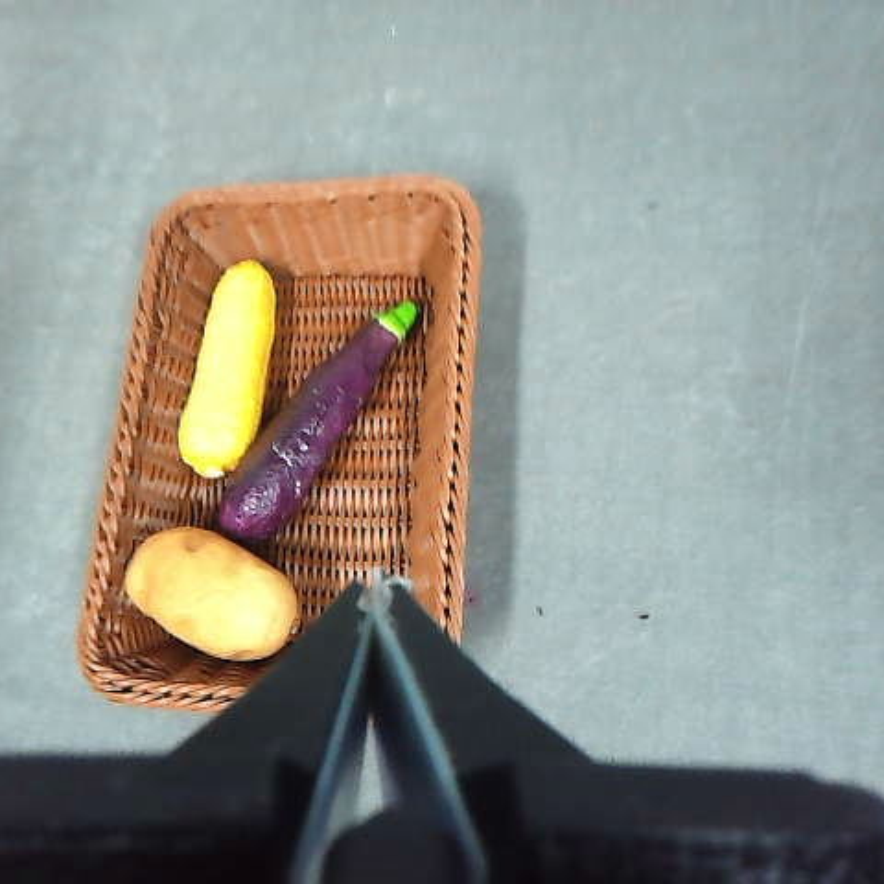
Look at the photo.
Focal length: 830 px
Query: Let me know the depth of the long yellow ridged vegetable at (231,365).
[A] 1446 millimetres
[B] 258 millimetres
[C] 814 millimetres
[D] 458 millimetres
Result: [D]
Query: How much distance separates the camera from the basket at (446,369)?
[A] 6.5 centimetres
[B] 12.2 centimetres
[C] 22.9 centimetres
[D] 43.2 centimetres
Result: [D]
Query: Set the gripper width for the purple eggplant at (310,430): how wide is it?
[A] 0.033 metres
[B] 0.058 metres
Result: [A]
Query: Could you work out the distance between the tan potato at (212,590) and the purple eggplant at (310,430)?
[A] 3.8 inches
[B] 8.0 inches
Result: [A]
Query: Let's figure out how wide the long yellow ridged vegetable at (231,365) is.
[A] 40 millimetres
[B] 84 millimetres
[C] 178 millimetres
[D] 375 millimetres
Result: [A]
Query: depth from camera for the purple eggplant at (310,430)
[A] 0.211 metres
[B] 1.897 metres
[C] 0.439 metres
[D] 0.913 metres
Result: [C]
